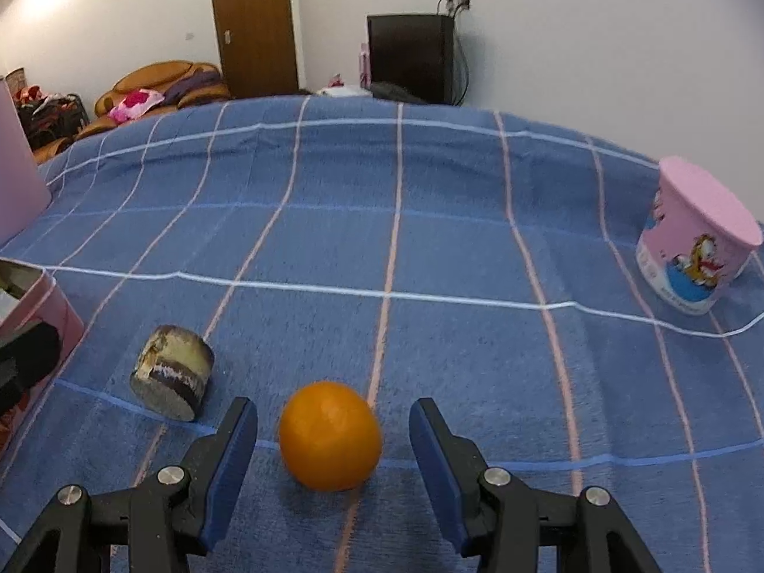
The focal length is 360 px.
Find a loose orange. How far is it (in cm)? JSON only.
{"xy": [329, 445], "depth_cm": 10.8}
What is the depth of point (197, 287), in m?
0.208
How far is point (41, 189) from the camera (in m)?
0.350
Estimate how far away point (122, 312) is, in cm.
19.7
